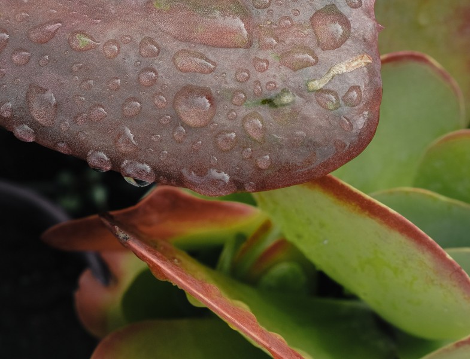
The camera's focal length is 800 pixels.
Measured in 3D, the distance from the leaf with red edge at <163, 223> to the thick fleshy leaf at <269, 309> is 2.9 cm.
